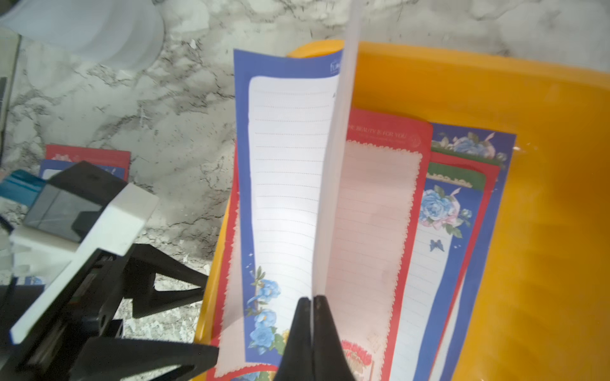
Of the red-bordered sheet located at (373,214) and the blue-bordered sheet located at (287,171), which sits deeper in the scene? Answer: red-bordered sheet
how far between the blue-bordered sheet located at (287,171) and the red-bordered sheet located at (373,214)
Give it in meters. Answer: 0.104
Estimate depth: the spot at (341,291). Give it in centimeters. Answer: 19.9
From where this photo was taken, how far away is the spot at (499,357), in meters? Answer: 0.166
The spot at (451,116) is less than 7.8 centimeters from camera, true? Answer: no
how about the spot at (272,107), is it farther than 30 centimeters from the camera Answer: no
